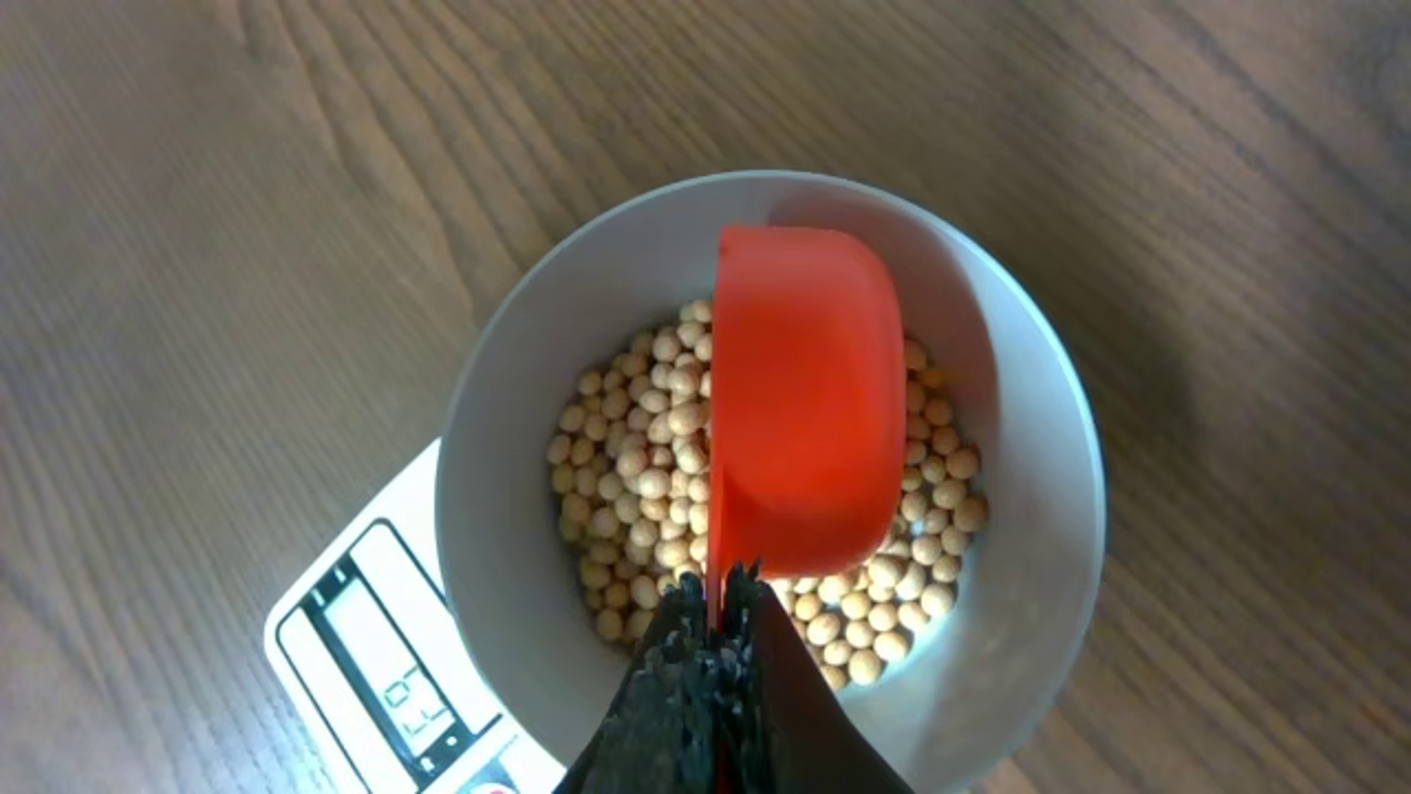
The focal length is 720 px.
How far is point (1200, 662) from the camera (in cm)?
18.0
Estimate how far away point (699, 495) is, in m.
0.155
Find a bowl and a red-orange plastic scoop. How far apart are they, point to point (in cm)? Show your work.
Bowl: at (957, 702), depth ≈ 13.0 cm
Red-orange plastic scoop: at (805, 365), depth ≈ 11.1 cm
Gap in the image plane ≈ 6.8 cm
Depth gap = 13.0 - 11.1 = 1.9 cm
Distance = √(gap in the image plane² + depth gap²) = √(6.8² + 1.9²) = 7.1 cm
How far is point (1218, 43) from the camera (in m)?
0.208
